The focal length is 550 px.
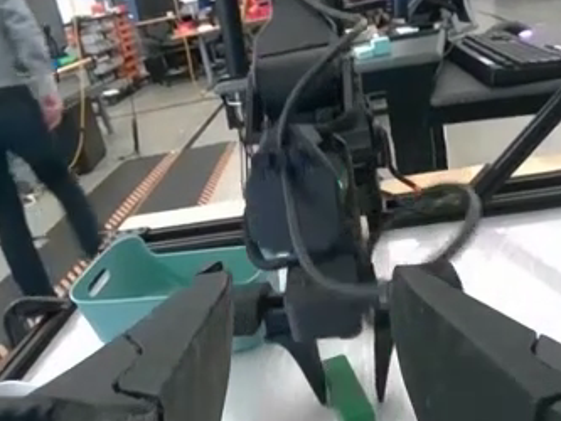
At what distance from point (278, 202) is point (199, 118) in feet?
16.428

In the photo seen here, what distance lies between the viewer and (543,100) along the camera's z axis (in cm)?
92.4

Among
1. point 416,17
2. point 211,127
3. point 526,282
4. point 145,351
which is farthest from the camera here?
point 211,127

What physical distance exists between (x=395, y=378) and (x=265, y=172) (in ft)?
0.779

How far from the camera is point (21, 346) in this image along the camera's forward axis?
0.605 metres

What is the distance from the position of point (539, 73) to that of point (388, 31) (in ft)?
1.306

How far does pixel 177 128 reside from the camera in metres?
5.049

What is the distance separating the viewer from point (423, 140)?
1081 millimetres

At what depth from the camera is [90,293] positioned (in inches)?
23.14

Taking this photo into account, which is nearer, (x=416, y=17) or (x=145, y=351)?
(x=145, y=351)

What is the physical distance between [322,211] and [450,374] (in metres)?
0.240

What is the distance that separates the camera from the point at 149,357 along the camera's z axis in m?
0.067

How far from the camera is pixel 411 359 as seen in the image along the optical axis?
0.094 meters

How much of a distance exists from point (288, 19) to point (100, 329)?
0.355 m

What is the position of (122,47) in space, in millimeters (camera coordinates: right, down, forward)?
(-1653, -1697, 5577)

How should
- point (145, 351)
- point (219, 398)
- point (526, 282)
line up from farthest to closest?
point (526, 282) → point (219, 398) → point (145, 351)

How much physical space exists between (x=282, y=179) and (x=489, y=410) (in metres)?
0.253

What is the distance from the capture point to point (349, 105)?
36.6 centimetres

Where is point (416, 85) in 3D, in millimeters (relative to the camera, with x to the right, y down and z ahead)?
(260, -241, 1042)

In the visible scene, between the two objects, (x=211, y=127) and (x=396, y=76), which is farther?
(x=211, y=127)

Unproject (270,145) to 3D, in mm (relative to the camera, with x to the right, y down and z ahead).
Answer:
(-6, -38, 320)

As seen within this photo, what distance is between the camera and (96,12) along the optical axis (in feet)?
17.613
